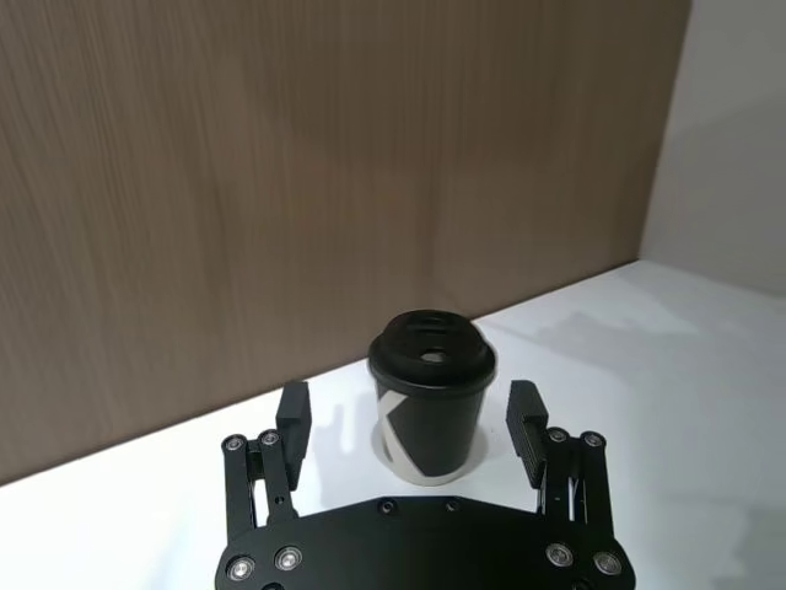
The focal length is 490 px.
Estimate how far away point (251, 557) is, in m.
0.10
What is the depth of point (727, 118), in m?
0.67
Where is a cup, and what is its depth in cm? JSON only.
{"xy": [430, 412], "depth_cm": 30.5}
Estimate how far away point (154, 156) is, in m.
0.32
